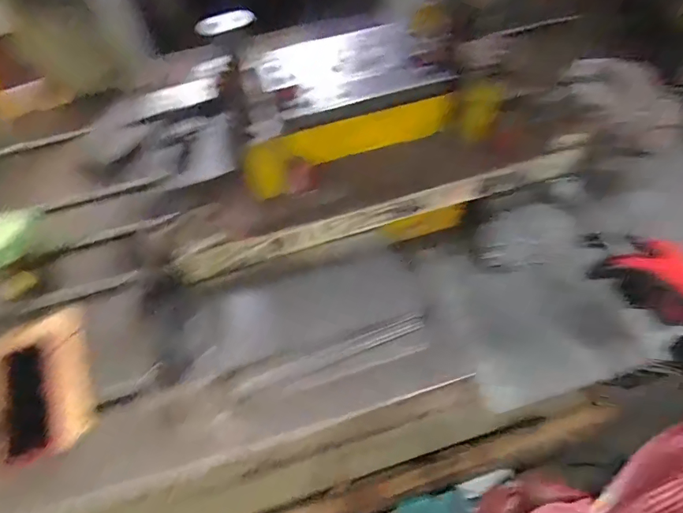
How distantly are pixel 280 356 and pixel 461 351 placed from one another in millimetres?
260

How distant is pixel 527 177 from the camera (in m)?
0.675

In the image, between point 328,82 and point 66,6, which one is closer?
point 328,82

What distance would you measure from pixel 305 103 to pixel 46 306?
493 mm

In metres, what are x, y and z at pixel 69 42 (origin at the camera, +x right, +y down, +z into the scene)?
(-0.625, -0.491, 1.071)

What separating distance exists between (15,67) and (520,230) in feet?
3.998

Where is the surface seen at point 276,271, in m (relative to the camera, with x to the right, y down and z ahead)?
(-0.091, 0.021, 0.652)

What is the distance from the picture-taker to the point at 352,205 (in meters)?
0.656

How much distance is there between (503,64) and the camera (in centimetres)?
76.5

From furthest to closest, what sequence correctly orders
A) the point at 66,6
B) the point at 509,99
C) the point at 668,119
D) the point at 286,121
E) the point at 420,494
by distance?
the point at 420,494, the point at 66,6, the point at 668,119, the point at 509,99, the point at 286,121

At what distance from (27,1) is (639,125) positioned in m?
1.258

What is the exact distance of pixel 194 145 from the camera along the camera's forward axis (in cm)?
68.7

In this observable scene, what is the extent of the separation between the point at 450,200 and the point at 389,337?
0.217 metres

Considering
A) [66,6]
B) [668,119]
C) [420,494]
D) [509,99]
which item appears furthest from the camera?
[420,494]

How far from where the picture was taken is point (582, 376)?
2.007 ft

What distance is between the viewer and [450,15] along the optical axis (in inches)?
32.90

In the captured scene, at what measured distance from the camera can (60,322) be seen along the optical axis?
0.681 meters

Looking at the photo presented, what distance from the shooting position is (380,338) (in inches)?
24.11

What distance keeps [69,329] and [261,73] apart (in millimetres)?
454

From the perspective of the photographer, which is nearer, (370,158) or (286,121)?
(286,121)

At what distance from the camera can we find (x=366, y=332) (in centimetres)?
59.5

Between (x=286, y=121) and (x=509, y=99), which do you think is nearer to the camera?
(x=286, y=121)

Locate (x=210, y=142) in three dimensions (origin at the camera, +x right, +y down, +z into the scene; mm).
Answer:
(-191, -166, 681)
